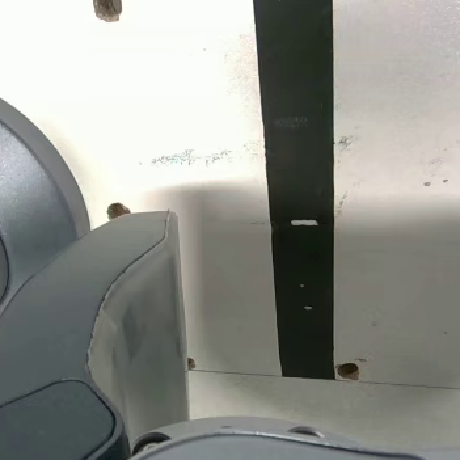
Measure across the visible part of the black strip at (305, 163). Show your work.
Actual span ≈ 2.0 cm
Endpoints: (265, 164), (333, 163)
Apparent span = √((333 − 265)² + (164 − 163)²) = 68 px
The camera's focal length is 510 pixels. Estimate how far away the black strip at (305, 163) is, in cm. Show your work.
Distance = focal length × actual span ÷ apparent span = 510 × 2.0 ÷ 68 = 15.0 cm
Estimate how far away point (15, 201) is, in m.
0.168
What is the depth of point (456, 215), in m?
0.150
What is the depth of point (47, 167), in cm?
16.8
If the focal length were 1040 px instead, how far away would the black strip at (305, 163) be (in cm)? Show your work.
Distance = focal length × actual span ÷ apparent span = 1040 × 2.0 ÷ 68 = 30.6 cm
